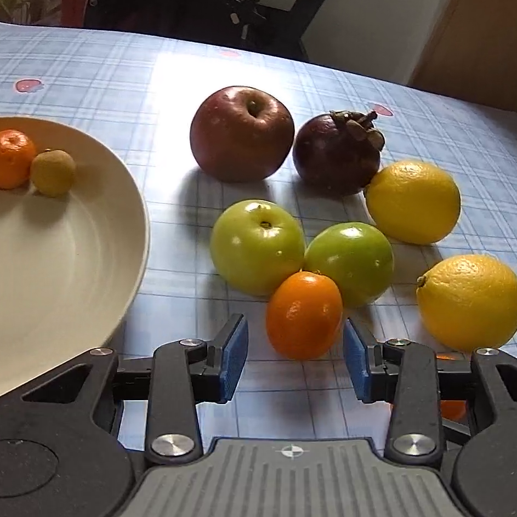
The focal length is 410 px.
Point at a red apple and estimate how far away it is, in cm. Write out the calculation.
Location: (242, 131)
Edge pixels: (189, 134), (294, 134)
Size in the image = 294 - 189 = 105 px
True size ≈ 6.5 cm
Depth = focal length × true size / size in the image = 410 × 6.5 / 105 = 25.4 cm
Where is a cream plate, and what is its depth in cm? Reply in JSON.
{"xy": [1, 285], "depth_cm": 16.4}
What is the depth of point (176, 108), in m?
0.319
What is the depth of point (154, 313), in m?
0.189
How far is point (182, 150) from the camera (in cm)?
28.2
